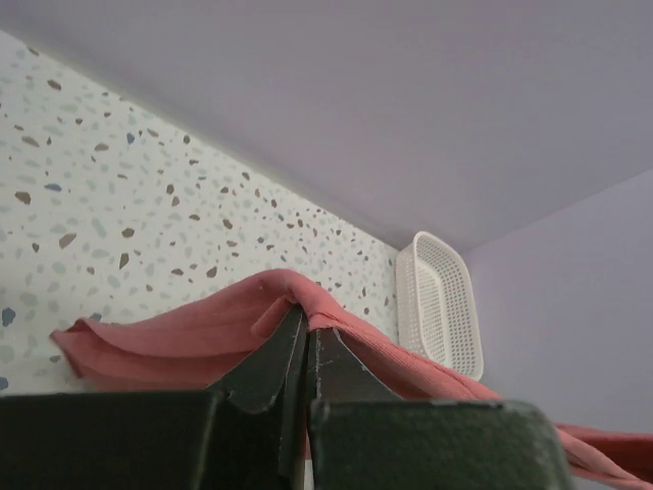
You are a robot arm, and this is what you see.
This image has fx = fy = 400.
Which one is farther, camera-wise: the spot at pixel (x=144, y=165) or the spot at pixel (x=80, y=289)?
the spot at pixel (x=144, y=165)
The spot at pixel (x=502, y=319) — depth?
~97.2cm
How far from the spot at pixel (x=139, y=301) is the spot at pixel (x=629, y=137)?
~90.9cm
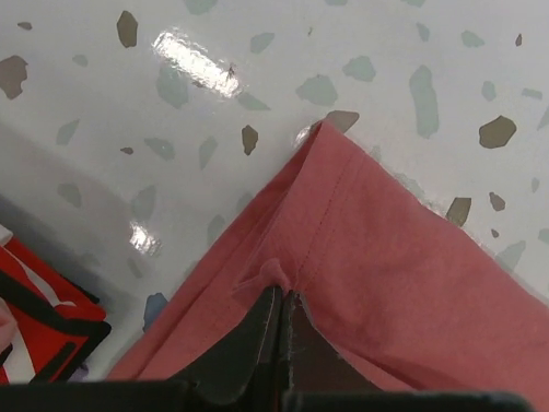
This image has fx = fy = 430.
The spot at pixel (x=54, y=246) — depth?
~19.3cm
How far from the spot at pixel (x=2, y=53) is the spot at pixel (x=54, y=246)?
~8.1cm
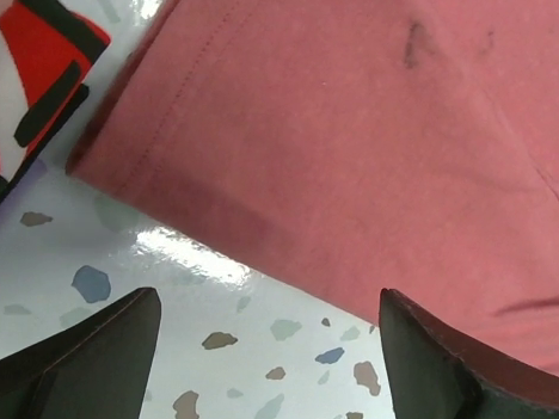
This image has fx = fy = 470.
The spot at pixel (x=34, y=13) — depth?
~9.3cm
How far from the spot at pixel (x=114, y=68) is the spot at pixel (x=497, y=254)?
~21.2cm
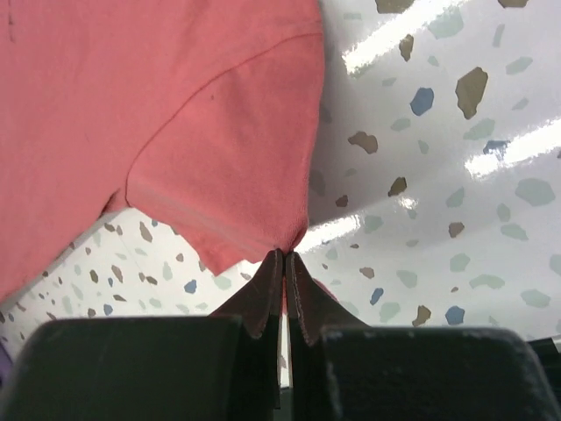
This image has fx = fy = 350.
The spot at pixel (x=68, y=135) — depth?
~31.7cm
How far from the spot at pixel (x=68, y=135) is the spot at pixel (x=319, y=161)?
~24.2cm
